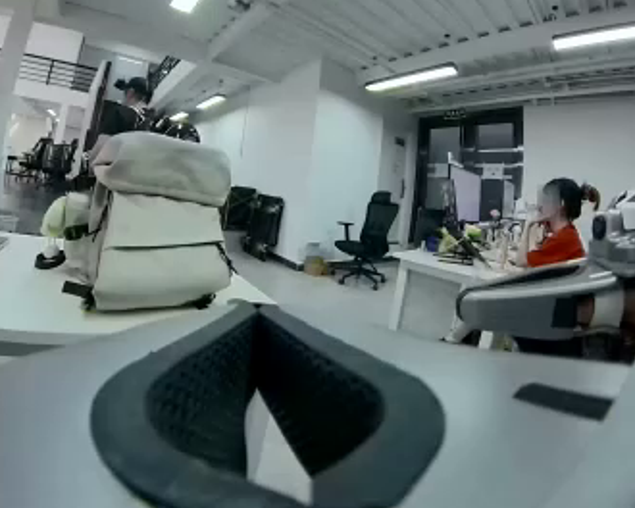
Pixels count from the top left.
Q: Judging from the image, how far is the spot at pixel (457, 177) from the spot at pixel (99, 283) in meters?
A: 1.97
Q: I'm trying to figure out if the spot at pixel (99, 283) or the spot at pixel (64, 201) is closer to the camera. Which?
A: spot at pixel (99, 283)
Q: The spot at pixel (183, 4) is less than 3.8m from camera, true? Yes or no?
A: yes
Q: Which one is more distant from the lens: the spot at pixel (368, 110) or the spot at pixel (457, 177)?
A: spot at pixel (368, 110)
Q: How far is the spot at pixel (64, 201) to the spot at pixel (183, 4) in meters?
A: 2.25
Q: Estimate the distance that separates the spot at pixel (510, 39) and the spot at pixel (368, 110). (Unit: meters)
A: 2.22
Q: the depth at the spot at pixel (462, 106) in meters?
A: 4.44
